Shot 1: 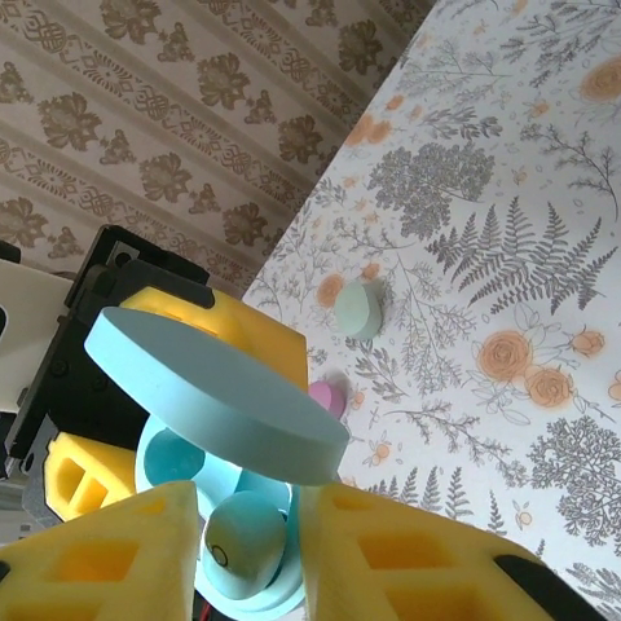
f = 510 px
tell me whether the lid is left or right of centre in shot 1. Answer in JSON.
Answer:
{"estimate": "left"}
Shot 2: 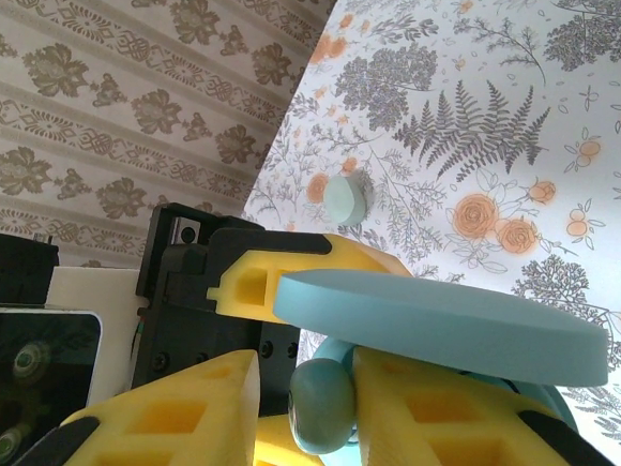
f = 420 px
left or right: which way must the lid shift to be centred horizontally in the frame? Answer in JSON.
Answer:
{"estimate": "left"}
